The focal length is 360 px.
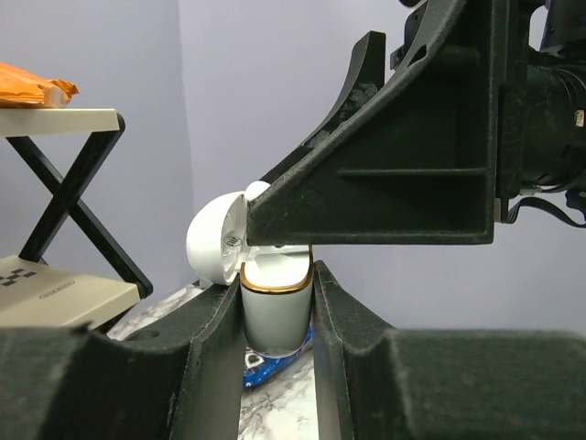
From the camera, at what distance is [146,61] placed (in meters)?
0.731

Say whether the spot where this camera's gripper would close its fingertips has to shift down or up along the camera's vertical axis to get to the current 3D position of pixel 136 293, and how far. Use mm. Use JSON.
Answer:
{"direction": "down", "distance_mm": 65}

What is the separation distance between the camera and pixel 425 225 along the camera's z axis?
128 mm

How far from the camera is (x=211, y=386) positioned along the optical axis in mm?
81

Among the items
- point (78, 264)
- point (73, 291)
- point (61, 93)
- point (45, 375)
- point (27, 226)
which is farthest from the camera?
point (78, 264)

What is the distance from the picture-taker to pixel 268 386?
593 mm

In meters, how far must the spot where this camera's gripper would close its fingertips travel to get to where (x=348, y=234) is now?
0.039

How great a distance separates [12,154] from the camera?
537mm

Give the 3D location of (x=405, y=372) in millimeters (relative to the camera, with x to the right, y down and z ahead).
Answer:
(10, 14, 33)

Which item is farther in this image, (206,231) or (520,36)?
(520,36)

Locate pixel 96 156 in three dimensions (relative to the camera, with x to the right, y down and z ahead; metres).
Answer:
(-0.220, -0.075, 0.394)

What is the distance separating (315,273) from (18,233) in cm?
61.7

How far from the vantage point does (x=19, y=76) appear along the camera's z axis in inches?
12.11

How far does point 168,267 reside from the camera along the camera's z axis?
0.875 meters

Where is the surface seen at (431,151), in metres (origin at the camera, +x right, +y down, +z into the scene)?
(0.049, -0.026, 0.129)

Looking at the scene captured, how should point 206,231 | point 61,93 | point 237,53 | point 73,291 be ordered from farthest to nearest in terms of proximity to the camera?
point 237,53 → point 73,291 → point 61,93 → point 206,231

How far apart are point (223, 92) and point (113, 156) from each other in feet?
0.881

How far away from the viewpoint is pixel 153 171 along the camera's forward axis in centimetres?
78.9

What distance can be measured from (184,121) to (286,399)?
64.2 cm

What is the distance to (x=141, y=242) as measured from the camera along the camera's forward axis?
78.7 centimetres

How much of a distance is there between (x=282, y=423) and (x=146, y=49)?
737 mm

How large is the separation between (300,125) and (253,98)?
0.124 metres

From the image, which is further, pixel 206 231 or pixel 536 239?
pixel 536 239

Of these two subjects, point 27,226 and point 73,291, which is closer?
point 73,291

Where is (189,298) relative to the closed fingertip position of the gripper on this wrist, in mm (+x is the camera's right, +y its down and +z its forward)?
(-251, 162, 725)

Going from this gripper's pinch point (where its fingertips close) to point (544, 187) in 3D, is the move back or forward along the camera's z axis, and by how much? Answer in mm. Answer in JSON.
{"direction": "forward", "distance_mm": 31}

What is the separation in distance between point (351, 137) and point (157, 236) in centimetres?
78.2
